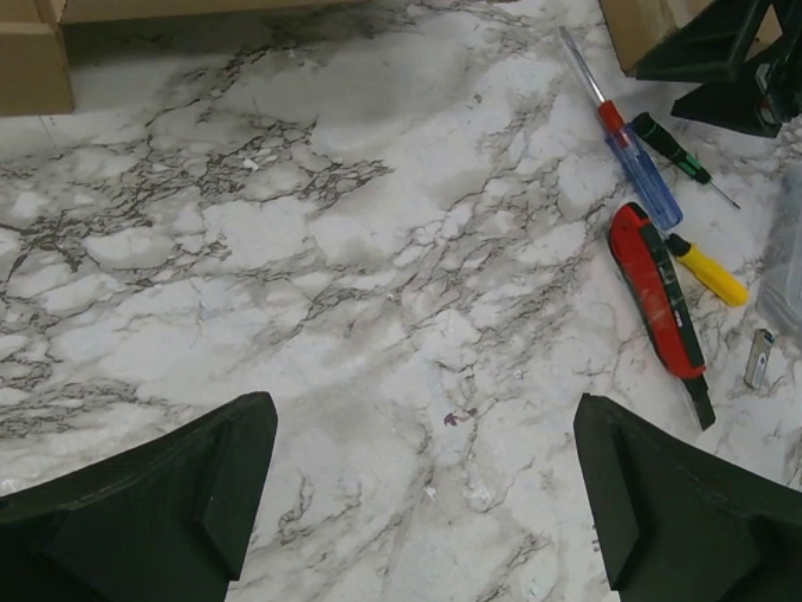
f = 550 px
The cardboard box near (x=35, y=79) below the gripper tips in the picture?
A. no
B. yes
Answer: A.
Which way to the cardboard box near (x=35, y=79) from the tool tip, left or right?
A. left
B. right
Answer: A.
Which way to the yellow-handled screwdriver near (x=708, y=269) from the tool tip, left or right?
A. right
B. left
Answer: A.
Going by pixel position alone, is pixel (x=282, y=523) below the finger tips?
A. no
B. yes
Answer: B.
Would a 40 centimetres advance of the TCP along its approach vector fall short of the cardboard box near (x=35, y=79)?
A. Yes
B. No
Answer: B.
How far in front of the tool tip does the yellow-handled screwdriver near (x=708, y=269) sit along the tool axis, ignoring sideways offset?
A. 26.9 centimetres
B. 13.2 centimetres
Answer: A.
